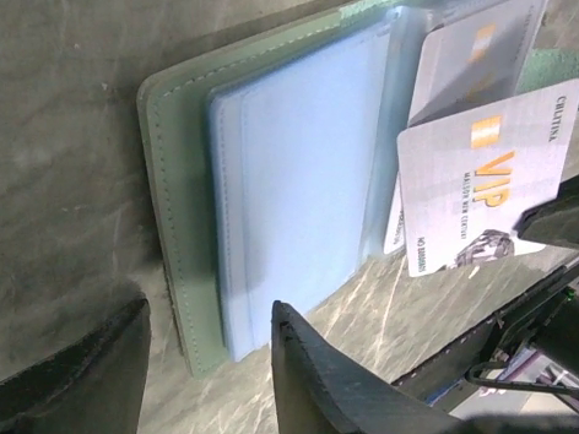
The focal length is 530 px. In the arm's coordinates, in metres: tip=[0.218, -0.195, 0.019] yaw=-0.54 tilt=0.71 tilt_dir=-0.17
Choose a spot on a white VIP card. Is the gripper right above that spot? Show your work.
White VIP card: pixel (485, 156)
Where the gripper would land: (196, 300)
Offset right in the picture ~ 0.101 m
Offset up in the picture ~ 0.023 m
Picture right, in the arm's axes = (cos(yaw), sin(yaw)) = (cos(-0.54), sin(-0.54)) = (0.858, -0.514)
Picture up, in the arm's axes = (-sin(yaw), cos(yaw)) = (0.514, 0.858)
Move = offset right * picture right + offset up * picture up = 0.101 * (0.858, -0.514) + 0.023 * (0.514, 0.858) = (0.098, -0.032) m
New position = tip + move = (0.218, -0.195) + (0.098, -0.032) = (0.316, -0.227) m
Length of the move = sqrt(0.098**2 + (-0.032)**2) = 0.103 m
Lined up (within 0.02 m)? 0.103 >= 0.02, so no
